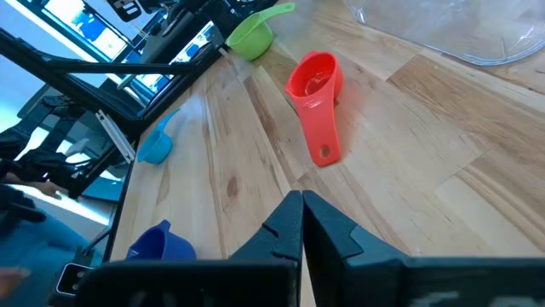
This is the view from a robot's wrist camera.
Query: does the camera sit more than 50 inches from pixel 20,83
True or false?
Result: true
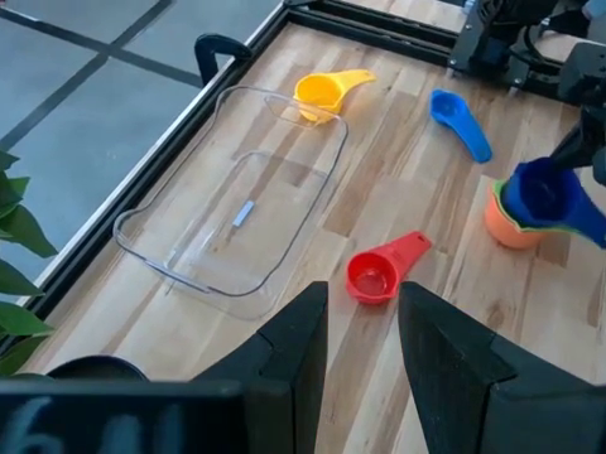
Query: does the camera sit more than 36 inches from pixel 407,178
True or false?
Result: false
